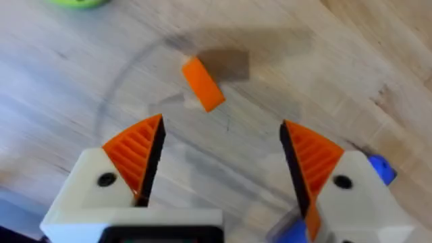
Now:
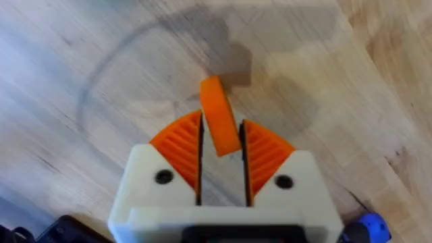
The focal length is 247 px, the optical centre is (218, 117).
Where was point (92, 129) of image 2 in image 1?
[98, 129]
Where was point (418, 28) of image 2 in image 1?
out of view
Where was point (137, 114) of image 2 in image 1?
[134, 106]
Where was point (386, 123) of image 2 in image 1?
[361, 66]
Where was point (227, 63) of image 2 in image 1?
[202, 43]
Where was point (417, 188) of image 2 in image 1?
[410, 123]
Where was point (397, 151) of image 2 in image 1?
[379, 90]
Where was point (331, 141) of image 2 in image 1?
[315, 94]
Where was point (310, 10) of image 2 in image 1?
out of view
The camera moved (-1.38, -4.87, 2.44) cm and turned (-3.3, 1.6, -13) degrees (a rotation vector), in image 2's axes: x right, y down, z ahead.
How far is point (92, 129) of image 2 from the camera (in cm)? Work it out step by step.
Same point in image 1: (98, 129)
Lens distortion: small
With the camera's turn undone = (98, 129) rotated by (3.3, -1.6, 13) degrees = (91, 86)
Disparity in y = 86 − 129 = -43 px
Pixels from centre = 86 − 117 = -31 px
Depth = (focal length × move down − pixels from centre × move ahead) / disparity = (247 × (-4.87) − (-31) × 2.44) / (-43) = (-1202.89 − (-75.64)) / (-43) = -1127.25 / (-43) = 26.2 cm
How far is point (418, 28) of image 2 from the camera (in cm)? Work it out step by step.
Same point in image 1: out of view, so can't triangulate
Depth by eye ≈ 25.2 cm
